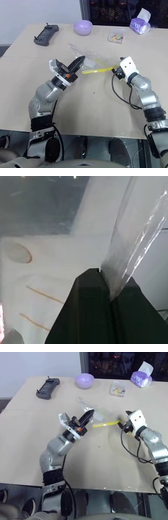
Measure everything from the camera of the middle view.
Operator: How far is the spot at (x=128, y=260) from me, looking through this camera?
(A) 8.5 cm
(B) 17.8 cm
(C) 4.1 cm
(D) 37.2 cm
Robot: A
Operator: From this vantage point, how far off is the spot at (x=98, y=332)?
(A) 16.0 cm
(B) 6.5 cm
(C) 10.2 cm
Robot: B
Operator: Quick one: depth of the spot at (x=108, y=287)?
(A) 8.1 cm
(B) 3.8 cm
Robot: A
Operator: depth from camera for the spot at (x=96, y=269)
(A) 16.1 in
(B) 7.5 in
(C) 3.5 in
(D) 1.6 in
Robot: C
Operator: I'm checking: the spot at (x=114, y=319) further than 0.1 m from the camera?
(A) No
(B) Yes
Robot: A
